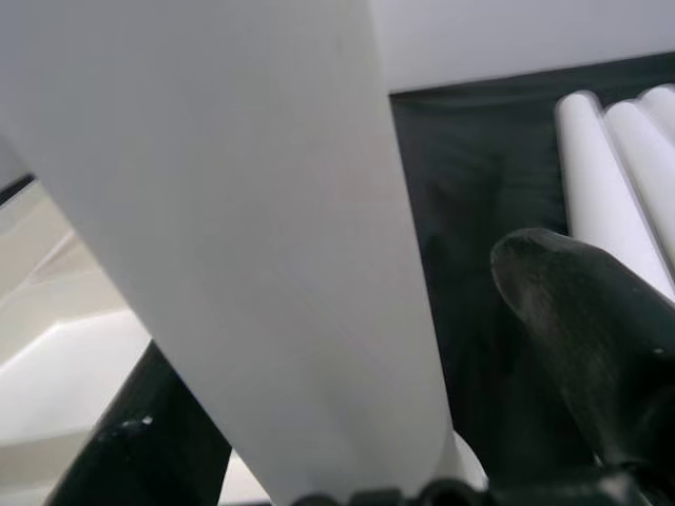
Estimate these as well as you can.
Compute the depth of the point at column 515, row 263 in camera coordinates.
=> About 0.087 m.
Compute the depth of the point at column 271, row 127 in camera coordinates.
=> About 0.050 m.
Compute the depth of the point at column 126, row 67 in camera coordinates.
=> About 0.046 m.
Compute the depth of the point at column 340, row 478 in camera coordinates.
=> About 0.072 m.
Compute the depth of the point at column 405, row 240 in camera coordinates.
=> About 0.064 m.
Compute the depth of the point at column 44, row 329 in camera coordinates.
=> About 0.265 m.
